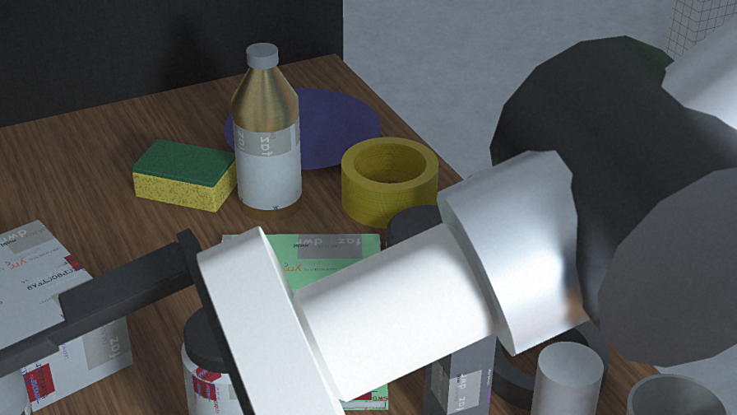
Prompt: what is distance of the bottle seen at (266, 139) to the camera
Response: approximately 103.2 centimeters

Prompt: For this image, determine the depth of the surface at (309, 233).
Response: approximately 107.4 centimeters

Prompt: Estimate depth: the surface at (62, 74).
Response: approximately 123.5 centimeters

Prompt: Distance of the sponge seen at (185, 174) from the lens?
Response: approximately 109.1 centimeters

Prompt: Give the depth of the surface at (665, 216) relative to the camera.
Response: approximately 33.6 centimeters

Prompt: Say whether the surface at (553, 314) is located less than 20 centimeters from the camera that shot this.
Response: no

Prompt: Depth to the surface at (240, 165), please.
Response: approximately 106.5 centimeters

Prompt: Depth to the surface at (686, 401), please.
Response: approximately 76.6 centimeters

